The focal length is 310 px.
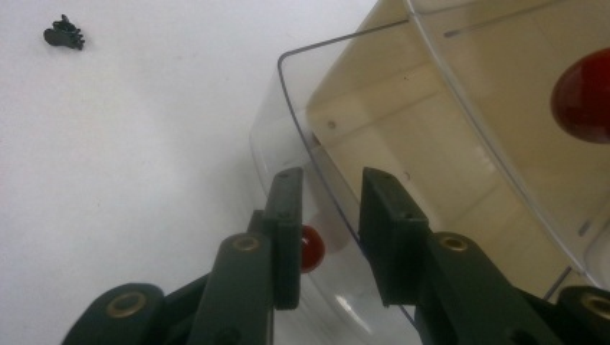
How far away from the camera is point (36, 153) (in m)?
0.14

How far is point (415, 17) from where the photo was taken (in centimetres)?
9.7

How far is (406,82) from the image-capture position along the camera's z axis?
21.7cm

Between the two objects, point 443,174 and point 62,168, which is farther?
point 443,174

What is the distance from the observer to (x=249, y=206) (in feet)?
0.55

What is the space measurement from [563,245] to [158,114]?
177 mm

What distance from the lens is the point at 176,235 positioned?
149mm

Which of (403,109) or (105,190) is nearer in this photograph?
(105,190)

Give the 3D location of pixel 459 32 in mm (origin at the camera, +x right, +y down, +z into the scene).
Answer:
(53, -48, 107)

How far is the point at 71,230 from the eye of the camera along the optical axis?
0.439 feet

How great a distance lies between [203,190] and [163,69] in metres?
0.07

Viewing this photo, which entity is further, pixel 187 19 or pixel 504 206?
pixel 504 206

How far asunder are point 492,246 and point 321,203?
11.6 cm

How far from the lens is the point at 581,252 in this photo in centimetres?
8.9

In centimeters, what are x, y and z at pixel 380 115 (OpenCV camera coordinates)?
(4.8, -3.6, 20.0)

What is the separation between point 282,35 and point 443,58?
146 millimetres

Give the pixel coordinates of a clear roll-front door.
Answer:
(430, 144)

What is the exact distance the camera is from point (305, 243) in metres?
0.10
